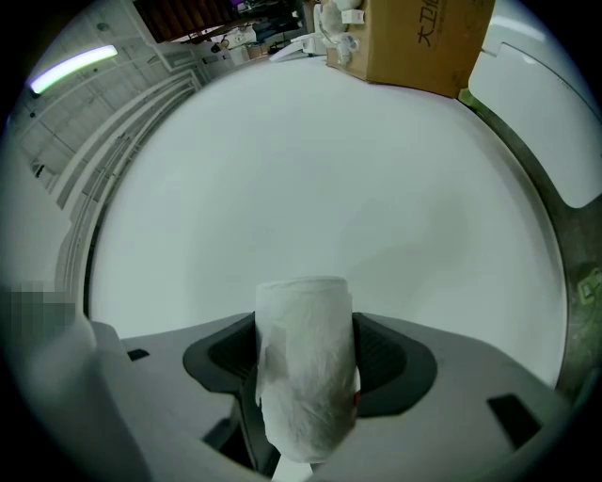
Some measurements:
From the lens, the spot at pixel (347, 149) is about 24 cm away.
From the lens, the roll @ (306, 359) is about 7 cm away.
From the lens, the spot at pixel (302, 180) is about 23 cm away.
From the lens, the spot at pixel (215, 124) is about 39 cm away.
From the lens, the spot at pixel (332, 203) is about 21 cm away.
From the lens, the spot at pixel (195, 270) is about 20 cm away.
